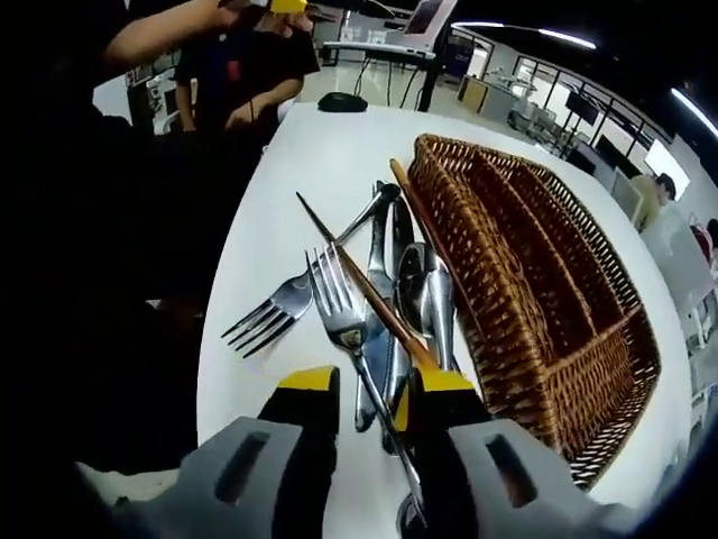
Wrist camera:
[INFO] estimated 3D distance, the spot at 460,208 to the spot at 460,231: 17 mm
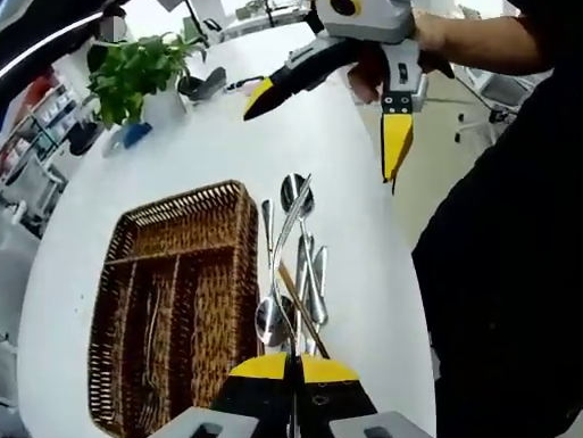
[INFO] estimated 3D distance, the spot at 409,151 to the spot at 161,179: 1330 mm
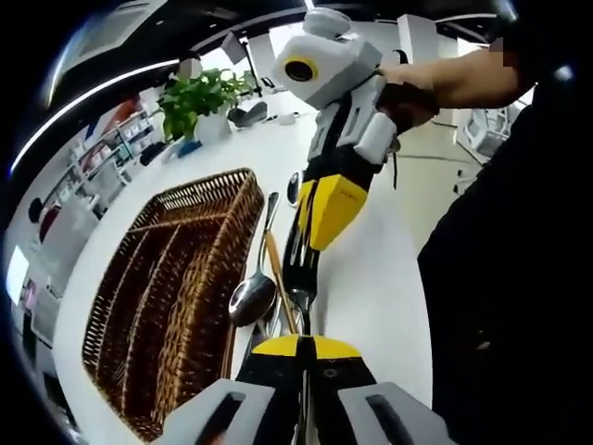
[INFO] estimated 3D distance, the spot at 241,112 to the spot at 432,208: 1260 mm
